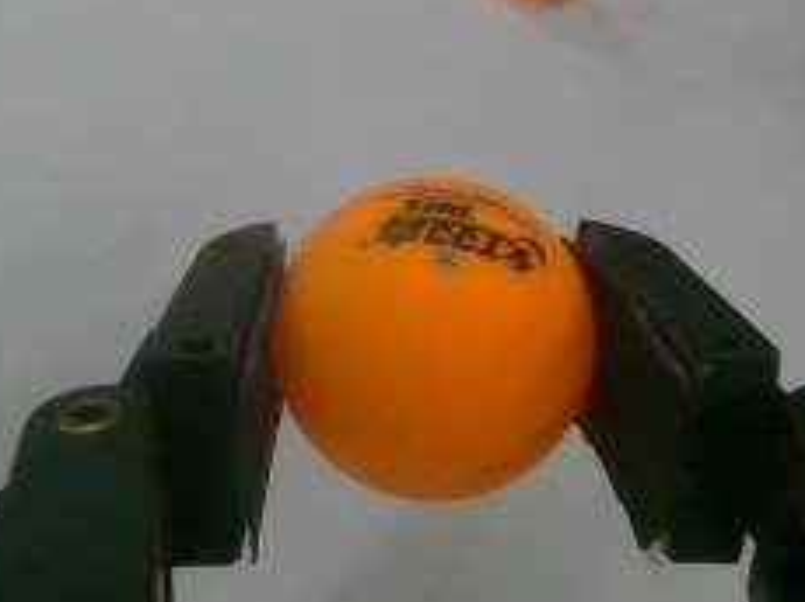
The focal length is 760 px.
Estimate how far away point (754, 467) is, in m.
0.066
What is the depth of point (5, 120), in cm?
24.2
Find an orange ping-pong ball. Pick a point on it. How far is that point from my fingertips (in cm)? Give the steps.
Where the fingertips would meet: pixel (418, 288), depth: about 11.4 cm
Orange ping-pong ball: pixel (432, 327), depth: about 7.4 cm
Ahead = object depth - fingertip depth = 7.4 - 11.4 = -4.0 cm
Right of the fingertips: about -0.2 cm
Down from the fingertips: about 0.1 cm
Distance = sqrt(ahead^2 + right^2 + down^2) = sqrt((-4.0)^2 + (-0.2)^2 + 0.1^2) = 4.0 cm
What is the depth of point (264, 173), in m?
0.242
